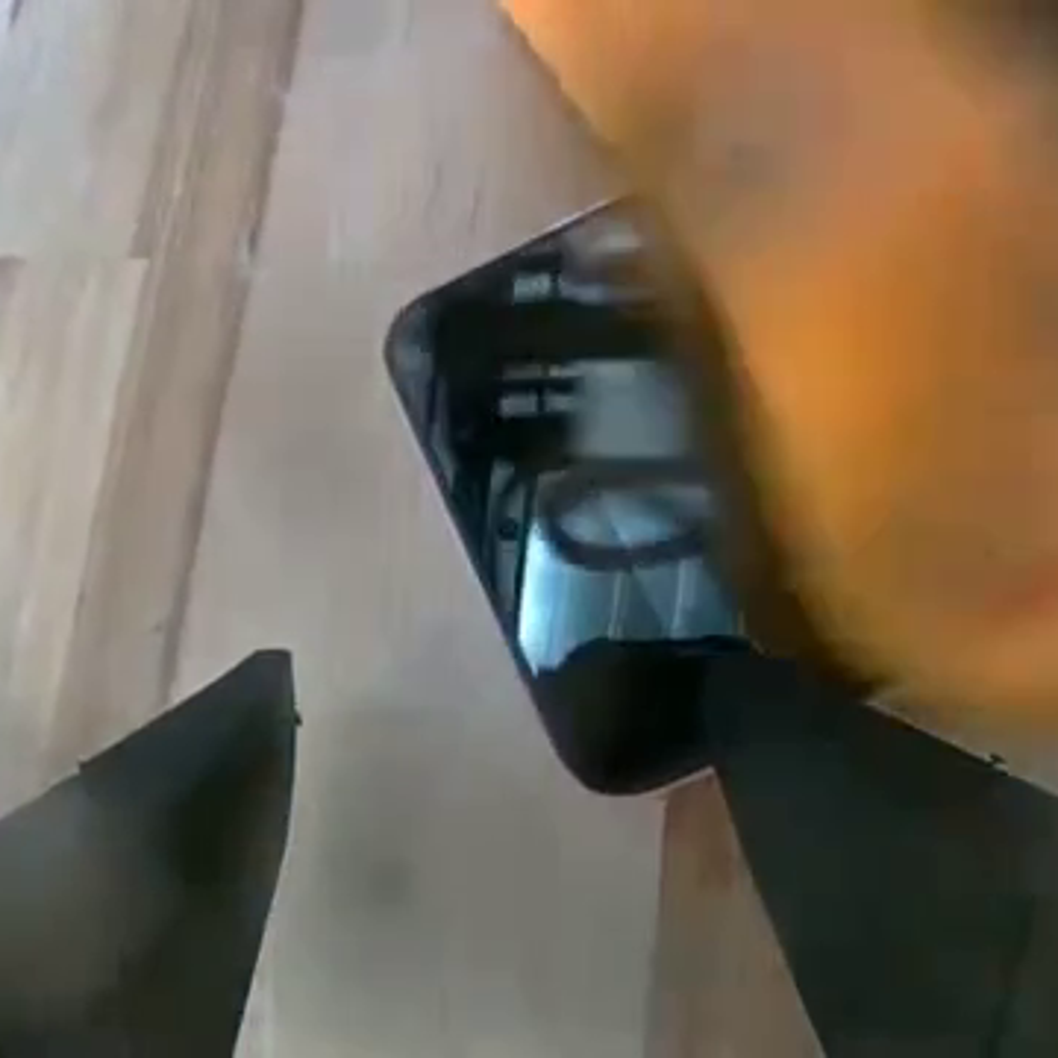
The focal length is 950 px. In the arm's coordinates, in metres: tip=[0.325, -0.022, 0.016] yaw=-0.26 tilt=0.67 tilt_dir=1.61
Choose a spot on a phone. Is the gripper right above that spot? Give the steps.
Phone: at (583, 574)
Where the gripper would land: (535, 718)
Offset right in the picture: about 0.007 m
Offset up in the picture: about 0.019 m
Picture right, in the arm's axes = (cos(yaw), sin(yaw)) = (cos(-0.26), sin(-0.26)) = (0.966, -0.257)
Picture up, in the arm's axes = (-sin(yaw), cos(yaw)) = (0.257, 0.966)
Move = offset right * picture right + offset up * picture up = 0.007 * (0.966, -0.257) + 0.019 * (0.257, 0.966) = (0.012, 0.017) m
Target = tip + move = (0.325, -0.022) + (0.012, 0.017) = (0.337, -0.005) m
Length of the move = sqrt(0.012^2 + 0.017^2) = 0.021 m
Lined up (within 0.02 m)? 0.021 >= 0.02, so no
